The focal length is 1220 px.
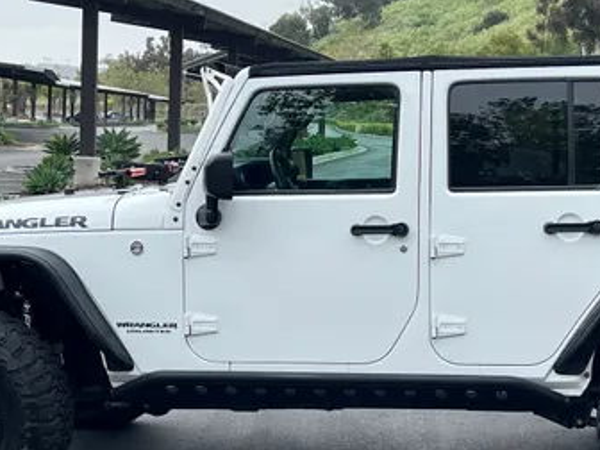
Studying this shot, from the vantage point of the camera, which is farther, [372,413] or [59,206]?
[372,413]

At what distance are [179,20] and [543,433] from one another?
90.4ft

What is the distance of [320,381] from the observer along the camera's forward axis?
5.23 meters

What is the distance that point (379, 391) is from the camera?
5221mm

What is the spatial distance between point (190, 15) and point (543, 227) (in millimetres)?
27894

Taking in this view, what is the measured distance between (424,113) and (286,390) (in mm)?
1338

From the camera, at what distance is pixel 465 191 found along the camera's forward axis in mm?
5166

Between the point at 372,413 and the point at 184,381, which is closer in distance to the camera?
the point at 184,381

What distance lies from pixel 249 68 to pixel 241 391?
1440mm

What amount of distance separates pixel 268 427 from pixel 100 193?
2027mm

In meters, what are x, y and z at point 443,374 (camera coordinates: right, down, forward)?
(0.61, 0.63, 5.17)

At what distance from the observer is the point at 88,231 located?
5.44 m

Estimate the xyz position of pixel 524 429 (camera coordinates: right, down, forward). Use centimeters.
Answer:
(133, 121, 716)

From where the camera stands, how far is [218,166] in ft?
16.6

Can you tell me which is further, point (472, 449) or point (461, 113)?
point (472, 449)

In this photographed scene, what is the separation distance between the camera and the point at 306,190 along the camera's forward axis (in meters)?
5.32

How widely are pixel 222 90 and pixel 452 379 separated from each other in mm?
1631

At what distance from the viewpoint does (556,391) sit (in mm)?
5141

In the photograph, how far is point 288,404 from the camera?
537 cm

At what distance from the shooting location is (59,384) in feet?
17.7

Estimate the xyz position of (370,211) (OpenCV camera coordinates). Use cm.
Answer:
(30, -6, 522)
